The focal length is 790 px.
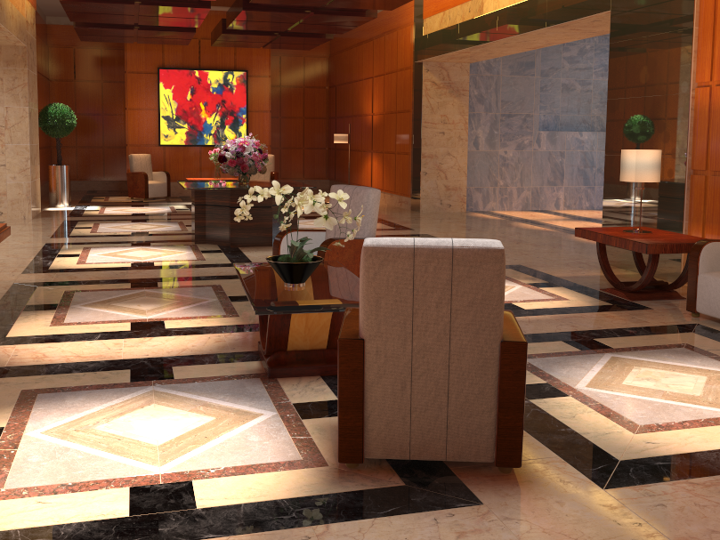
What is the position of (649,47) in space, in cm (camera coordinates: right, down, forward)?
(288, -221, 774)

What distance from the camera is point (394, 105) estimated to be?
15.4 metres

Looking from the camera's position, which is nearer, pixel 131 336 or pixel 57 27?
pixel 131 336

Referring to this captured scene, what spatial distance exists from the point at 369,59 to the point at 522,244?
26.6 feet

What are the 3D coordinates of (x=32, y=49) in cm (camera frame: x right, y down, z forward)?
(-545, -367, 1285)

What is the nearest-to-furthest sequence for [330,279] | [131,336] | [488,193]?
1. [330,279]
2. [131,336]
3. [488,193]

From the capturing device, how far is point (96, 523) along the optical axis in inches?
110

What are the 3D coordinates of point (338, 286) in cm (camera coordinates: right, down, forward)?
(-12, 9, 459)

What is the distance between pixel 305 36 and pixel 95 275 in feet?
28.9

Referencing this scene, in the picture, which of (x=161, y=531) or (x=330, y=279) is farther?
(x=330, y=279)

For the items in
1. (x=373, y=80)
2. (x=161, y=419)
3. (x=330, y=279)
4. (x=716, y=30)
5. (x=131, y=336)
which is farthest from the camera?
(x=373, y=80)

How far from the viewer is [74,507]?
2919 millimetres

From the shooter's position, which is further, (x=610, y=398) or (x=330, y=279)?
(x=330, y=279)

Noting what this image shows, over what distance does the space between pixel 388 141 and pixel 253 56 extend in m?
4.19

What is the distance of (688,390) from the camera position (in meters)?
4.35

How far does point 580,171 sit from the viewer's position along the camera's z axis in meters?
15.4

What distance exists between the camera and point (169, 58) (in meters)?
17.2

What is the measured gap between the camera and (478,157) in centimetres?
1471

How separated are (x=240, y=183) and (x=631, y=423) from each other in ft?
23.4

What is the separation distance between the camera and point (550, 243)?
408 inches

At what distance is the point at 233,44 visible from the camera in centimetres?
1614

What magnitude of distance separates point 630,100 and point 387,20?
8.65 metres

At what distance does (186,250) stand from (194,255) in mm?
452
